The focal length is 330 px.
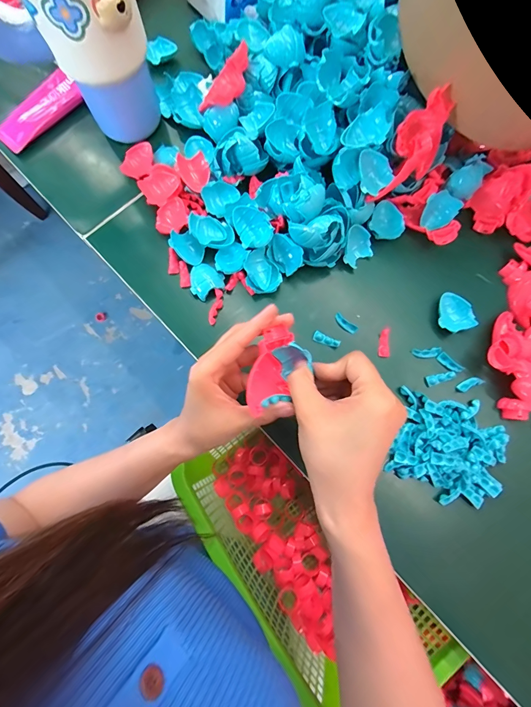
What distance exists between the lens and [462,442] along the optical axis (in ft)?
1.09

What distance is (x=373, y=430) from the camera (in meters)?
0.22

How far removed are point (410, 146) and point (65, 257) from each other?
3.885 ft

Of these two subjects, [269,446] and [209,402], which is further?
[269,446]

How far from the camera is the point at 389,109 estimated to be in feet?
1.16

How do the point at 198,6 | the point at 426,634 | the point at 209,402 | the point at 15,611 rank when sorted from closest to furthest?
the point at 15,611 → the point at 209,402 → the point at 426,634 → the point at 198,6

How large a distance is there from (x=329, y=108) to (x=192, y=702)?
49.4cm

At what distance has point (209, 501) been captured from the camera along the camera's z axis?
419mm

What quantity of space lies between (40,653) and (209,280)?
309 millimetres

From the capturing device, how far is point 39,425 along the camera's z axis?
107.7cm

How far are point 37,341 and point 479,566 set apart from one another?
1.36m

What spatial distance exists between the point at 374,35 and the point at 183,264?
1.022 feet

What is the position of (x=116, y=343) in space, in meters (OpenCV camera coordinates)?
(-0.506, -0.033, 1.128)

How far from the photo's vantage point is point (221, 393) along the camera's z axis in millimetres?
273

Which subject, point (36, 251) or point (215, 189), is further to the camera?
point (36, 251)

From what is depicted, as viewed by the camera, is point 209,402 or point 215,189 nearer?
point 209,402

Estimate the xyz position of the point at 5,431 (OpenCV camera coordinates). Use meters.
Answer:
(-0.835, 0.250, 1.069)

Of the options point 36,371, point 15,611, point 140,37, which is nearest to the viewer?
point 15,611

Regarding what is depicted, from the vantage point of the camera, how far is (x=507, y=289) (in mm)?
389

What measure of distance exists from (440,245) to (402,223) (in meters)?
0.05

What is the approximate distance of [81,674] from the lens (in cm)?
15.3

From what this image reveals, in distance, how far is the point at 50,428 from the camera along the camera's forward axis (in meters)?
1.08

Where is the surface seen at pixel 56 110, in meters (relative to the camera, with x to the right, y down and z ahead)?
(-0.267, -0.310, 0.425)
